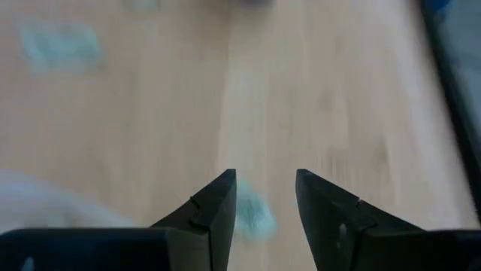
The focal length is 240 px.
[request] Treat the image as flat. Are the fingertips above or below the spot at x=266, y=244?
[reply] Above
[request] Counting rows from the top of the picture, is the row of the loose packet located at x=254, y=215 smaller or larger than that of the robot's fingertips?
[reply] Larger
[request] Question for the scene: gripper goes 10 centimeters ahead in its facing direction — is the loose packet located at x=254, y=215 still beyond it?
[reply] No
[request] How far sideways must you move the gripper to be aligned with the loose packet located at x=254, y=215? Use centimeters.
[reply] 0.1 centimeters to the left
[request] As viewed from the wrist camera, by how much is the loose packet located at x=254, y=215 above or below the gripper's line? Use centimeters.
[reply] 6.5 centimeters down
